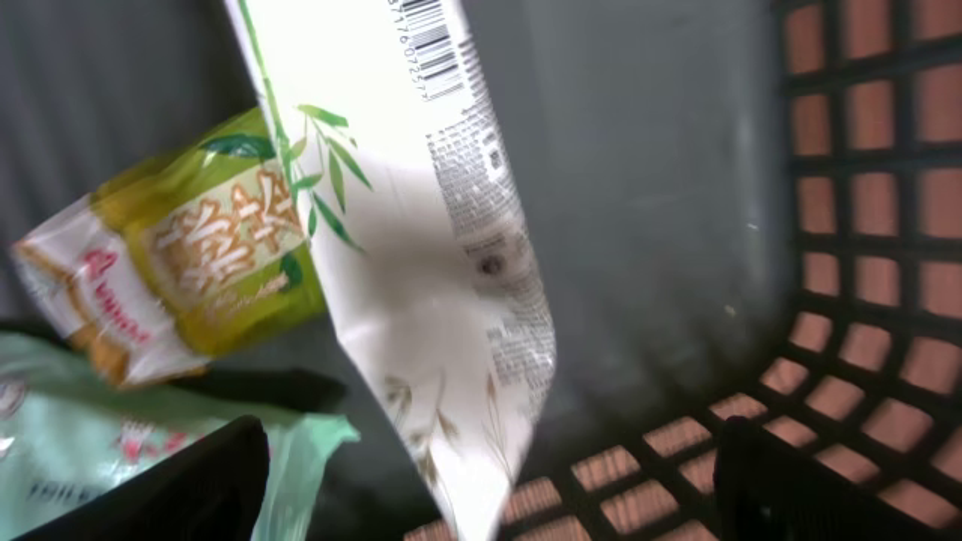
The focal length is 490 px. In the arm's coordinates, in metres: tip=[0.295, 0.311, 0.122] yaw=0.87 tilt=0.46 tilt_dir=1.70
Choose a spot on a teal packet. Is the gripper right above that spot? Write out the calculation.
Teal packet: pixel (84, 433)
Going straight down, the gripper lands at: (422, 362)
Error right in the image ≈ -0.097 m
Error up in the image ≈ -0.022 m
Image right, in the arm's axes = (cos(yaw), sin(yaw)) = (cos(0.87), sin(0.87)) = (0.645, 0.764)
Image up, in the arm's axes = (-sin(yaw), cos(yaw)) = (-0.764, 0.645)
Move = error right × image right + error up × image up = -0.097 × (0.645, 0.764) + (-0.022) × (-0.764, 0.645) = (-0.046, -0.088) m
Goal = tip + move = (0.295, 0.311) + (-0.046, -0.088) = (0.249, 0.223) m
Length of the move = √((-0.046)² + (-0.088)²) = 0.099 m
Lined up (within 0.02 m)? 0.099 ≥ 0.02, so no
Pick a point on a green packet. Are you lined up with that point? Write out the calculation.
Green packet: pixel (169, 275)
Going straight down, the gripper lands at: (422, 362)
Error right in the image ≈ -0.069 m
Error up in the image ≈ 0.026 m
Image right, in the arm's axes = (cos(yaw), sin(yaw)) = (cos(0.87), sin(0.87)) = (0.645, 0.764)
Image up, in the arm's axes = (-sin(yaw), cos(yaw)) = (-0.764, 0.645)
Move = error right × image right + error up × image up = -0.069 × (0.645, 0.764) + 0.026 × (-0.764, 0.645) = (-0.064, -0.036) m
Goal = tip + move = (0.295, 0.311) + (-0.064, -0.036) = (0.231, 0.275) m
Length of the move = √((-0.064)² + (-0.036)²) = 0.073 m
Lined up (within 0.02 m)? 0.073 ≥ 0.02, so no
